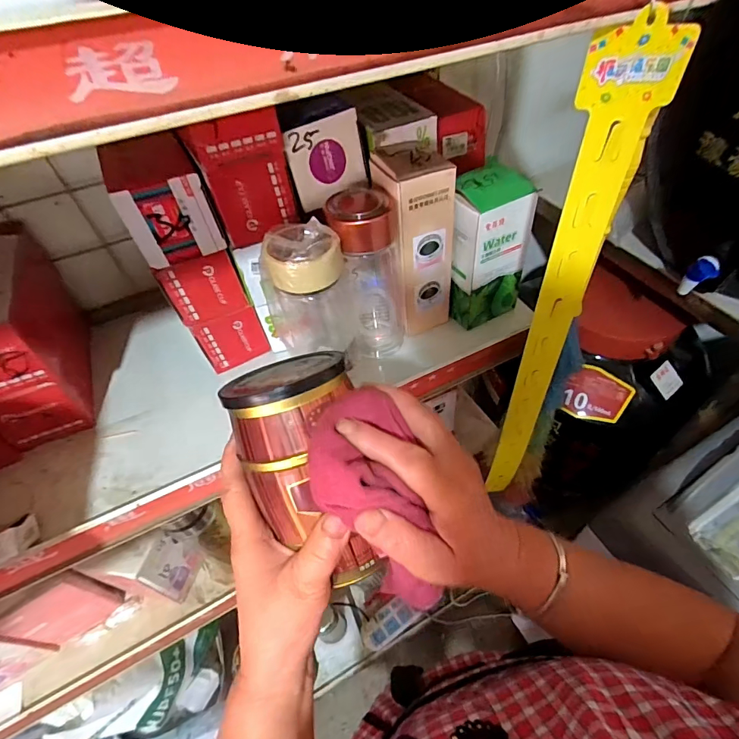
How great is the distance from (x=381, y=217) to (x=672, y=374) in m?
0.59

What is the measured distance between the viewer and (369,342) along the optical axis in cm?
51.7

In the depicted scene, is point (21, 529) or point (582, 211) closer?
point (582, 211)

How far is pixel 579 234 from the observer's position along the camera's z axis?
334 mm

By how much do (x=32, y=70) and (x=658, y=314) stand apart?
0.74 meters

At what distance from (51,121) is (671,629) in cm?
40.8

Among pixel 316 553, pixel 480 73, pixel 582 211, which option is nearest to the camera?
pixel 316 553

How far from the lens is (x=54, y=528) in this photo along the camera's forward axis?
406 millimetres

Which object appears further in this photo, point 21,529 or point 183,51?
point 21,529

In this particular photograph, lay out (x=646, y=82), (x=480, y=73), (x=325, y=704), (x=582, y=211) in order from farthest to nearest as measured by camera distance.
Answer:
(x=325, y=704), (x=480, y=73), (x=582, y=211), (x=646, y=82)

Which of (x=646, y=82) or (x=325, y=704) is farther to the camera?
(x=325, y=704)

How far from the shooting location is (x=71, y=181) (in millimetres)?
516

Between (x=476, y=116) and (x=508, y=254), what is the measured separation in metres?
0.14

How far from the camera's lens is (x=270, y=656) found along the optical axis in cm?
23.1

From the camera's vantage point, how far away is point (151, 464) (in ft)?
1.43

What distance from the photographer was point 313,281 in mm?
375

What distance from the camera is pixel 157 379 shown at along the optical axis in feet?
1.71

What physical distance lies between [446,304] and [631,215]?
15.88 inches

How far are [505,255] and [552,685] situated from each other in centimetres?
39.5

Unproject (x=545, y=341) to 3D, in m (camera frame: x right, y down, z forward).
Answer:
(0.181, -0.027, 0.416)

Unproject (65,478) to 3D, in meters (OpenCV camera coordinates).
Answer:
(-0.290, 0.109, 0.432)

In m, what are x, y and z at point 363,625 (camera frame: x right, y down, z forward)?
(-0.010, 0.659, 1.024)

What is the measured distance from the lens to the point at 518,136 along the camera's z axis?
0.72 meters
